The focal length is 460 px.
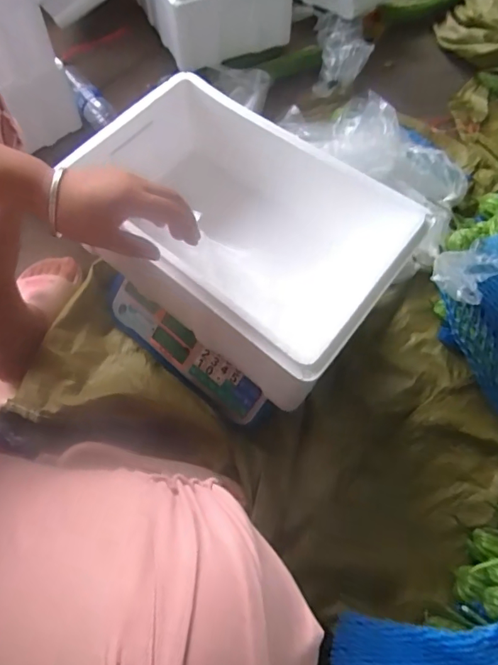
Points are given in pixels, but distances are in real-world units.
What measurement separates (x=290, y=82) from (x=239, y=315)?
72.9cm

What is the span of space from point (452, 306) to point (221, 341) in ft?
1.181

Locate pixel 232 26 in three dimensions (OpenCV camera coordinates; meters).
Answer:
(-0.035, -0.675, 0.937)

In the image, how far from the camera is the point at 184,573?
0.801 ft

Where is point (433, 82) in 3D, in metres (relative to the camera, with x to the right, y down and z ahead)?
(0.429, -0.585, 1.041)

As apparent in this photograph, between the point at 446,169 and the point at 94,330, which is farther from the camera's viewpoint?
the point at 446,169

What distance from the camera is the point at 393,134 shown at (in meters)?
0.714

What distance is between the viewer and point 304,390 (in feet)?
1.836

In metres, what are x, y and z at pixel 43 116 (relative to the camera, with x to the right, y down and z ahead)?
(-0.393, -0.413, 0.807)

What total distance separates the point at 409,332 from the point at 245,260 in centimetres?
33.0

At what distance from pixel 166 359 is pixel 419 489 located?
39.7 centimetres

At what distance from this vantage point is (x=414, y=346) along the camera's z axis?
763 mm

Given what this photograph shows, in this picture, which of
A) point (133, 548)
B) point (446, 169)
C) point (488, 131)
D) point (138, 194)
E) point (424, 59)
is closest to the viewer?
point (133, 548)

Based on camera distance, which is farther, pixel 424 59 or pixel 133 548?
pixel 424 59

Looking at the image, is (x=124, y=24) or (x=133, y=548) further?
(x=124, y=24)

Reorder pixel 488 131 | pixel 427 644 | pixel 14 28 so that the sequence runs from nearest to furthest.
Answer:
pixel 427 644, pixel 14 28, pixel 488 131

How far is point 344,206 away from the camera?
0.590 meters

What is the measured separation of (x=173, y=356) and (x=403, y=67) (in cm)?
88.4

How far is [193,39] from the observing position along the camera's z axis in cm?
100.2

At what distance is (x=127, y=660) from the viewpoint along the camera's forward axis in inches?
8.59

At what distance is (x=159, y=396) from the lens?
2.174 feet

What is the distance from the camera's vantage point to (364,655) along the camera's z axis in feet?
1.666

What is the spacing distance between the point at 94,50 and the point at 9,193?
2.810 ft
